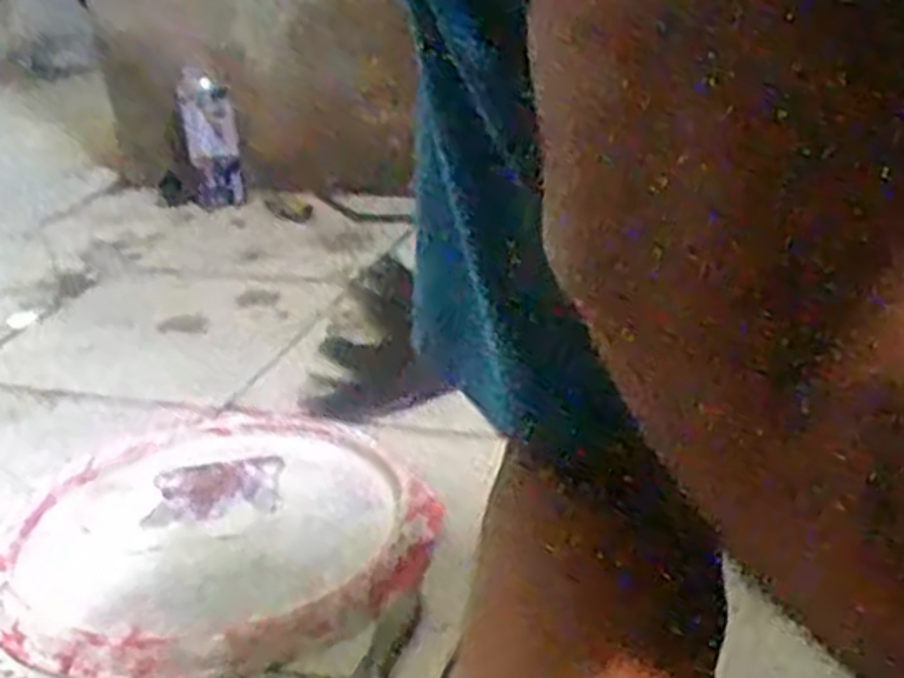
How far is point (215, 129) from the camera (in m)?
1.493
